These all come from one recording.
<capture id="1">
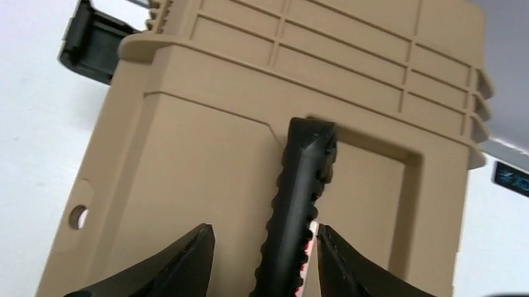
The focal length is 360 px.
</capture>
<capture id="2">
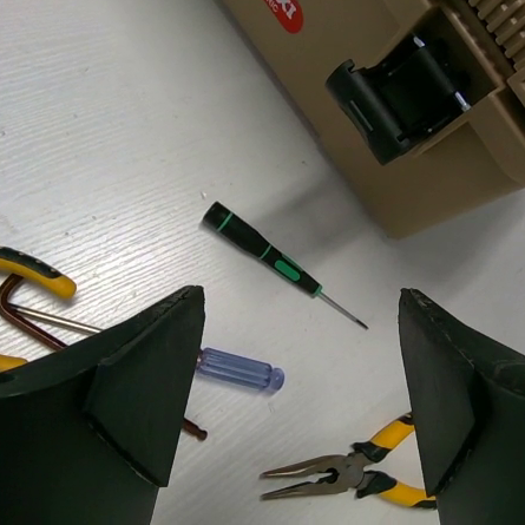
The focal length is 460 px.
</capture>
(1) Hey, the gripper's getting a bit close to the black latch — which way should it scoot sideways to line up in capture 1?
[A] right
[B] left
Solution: [B] left
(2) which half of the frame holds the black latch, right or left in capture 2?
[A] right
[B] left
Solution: [A] right
